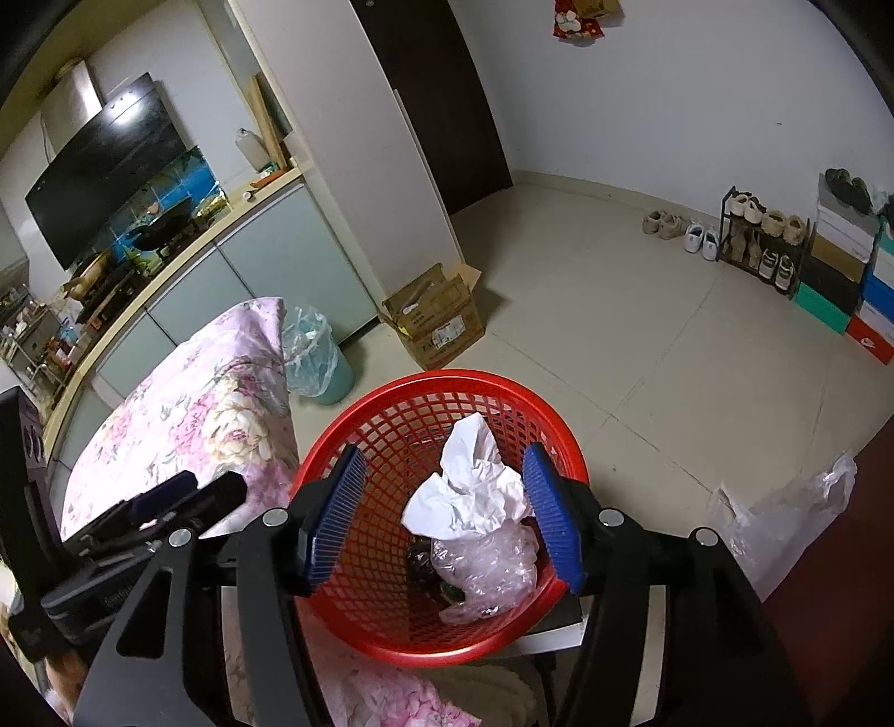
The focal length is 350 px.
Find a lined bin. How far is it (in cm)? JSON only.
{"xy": [313, 358], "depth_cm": 111.4}
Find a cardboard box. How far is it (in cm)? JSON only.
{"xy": [436, 325], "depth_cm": 110.9}
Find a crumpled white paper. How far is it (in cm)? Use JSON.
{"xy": [475, 492], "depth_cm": 24.3}
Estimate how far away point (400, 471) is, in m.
0.304
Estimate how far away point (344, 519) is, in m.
0.094
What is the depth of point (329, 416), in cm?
120.4
